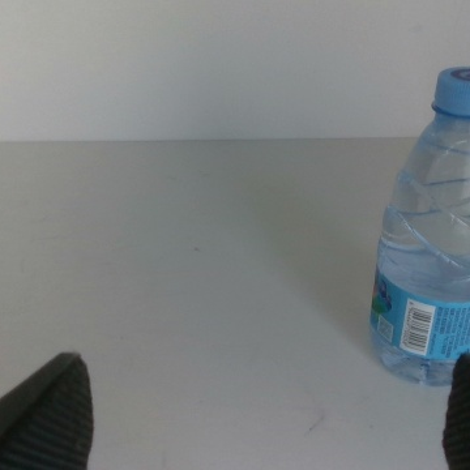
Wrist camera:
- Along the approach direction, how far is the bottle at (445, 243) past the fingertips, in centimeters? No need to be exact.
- 16 cm.
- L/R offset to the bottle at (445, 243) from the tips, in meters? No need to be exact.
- Right by 0.09 m.
